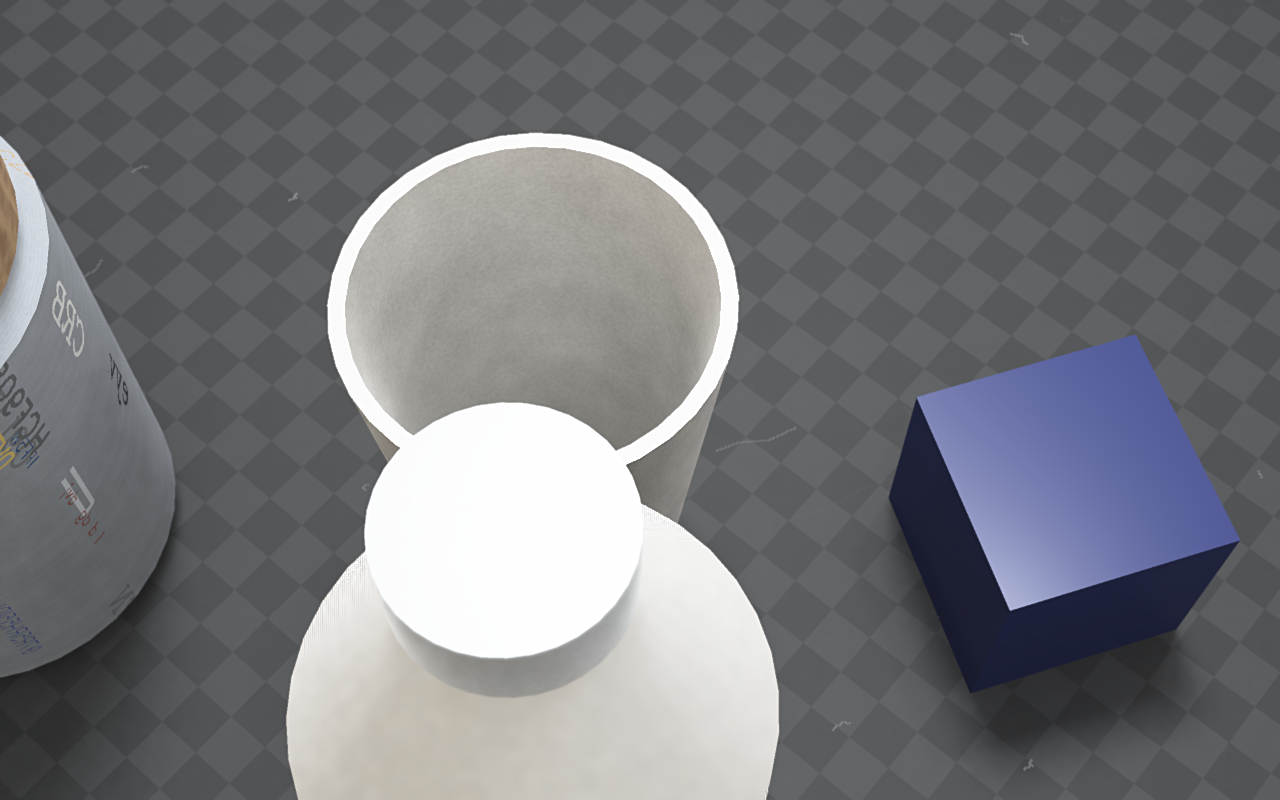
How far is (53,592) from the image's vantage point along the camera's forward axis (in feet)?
1.221

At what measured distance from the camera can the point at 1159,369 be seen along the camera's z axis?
434 millimetres

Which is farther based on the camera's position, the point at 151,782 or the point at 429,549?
the point at 151,782

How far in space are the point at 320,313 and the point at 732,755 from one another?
232 mm

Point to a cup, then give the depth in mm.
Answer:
(540, 301), 379 mm

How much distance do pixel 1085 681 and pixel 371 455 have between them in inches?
6.59

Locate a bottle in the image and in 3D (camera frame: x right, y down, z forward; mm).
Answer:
(529, 635), at (-12, 25, 193)

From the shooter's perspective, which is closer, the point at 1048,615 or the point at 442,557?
the point at 442,557

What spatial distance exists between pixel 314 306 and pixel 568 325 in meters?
0.086

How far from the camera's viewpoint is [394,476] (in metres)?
0.201

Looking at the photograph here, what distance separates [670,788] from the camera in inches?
9.02

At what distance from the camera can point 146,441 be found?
1.276 feet

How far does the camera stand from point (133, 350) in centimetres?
43.7

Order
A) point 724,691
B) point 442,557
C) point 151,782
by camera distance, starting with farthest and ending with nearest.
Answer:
point 151,782, point 724,691, point 442,557

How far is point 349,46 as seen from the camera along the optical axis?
18.87 inches

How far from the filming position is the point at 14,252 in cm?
31.6

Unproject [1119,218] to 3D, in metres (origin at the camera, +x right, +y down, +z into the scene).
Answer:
(0.118, -0.045, 0.454)

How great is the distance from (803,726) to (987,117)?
16.9 cm

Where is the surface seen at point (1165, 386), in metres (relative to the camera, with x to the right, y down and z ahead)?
(0.123, -0.003, 0.432)
